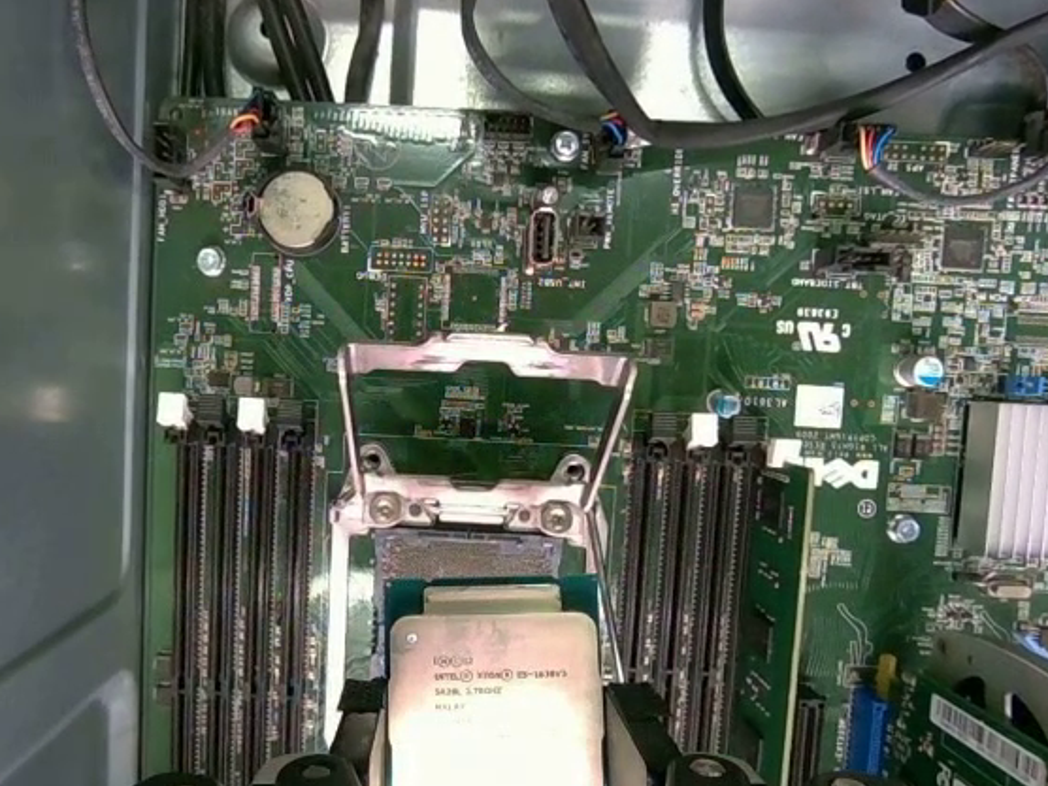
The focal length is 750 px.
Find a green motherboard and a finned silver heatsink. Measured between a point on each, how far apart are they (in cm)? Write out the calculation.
Green motherboard: pixel (775, 294), depth ≈ 20.2 cm
Finned silver heatsink: pixel (1005, 506), depth ≈ 19.6 cm
Difference across the image ≈ 8.2 cm
Depth difference = 20.2 − 19.6 = 0.6 cm
Straight-line distance = √(difference across the image² + depth difference²) = √(8.2² + 0.6²) = 8.2 cm
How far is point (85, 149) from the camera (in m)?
0.170
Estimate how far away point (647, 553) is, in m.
0.205
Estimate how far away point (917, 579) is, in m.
0.207
